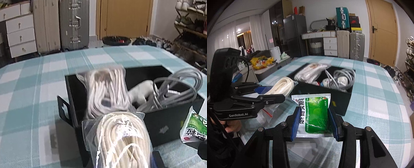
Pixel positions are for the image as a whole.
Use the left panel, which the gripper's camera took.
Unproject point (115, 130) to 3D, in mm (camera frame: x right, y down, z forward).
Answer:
(9, 35, 115)

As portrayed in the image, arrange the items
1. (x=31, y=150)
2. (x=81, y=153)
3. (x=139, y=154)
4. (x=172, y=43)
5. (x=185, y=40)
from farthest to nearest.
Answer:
(x=172, y=43) > (x=185, y=40) > (x=31, y=150) > (x=81, y=153) > (x=139, y=154)

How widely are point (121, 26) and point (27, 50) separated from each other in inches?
59.28

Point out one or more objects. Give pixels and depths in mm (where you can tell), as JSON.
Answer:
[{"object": "bagged rope", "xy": [125, 165]}, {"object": "checked table", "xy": [7, 124], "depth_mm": 254}]

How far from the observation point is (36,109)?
0.291 metres

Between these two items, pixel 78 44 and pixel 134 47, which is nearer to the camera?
pixel 134 47

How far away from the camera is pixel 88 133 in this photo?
11.7cm

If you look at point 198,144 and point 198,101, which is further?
point 198,101

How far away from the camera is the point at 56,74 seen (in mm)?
425

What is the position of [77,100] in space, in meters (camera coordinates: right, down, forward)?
(-0.045, 0.028, 0.266)

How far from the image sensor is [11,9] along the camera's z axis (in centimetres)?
145.2

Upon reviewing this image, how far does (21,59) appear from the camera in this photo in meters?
1.826

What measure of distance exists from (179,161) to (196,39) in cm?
177.8

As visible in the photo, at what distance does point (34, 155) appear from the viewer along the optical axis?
0.198m

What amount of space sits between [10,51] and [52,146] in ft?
6.565

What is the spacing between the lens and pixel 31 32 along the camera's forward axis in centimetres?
167.9

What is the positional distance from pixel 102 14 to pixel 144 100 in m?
2.333

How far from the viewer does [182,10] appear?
148.6 centimetres
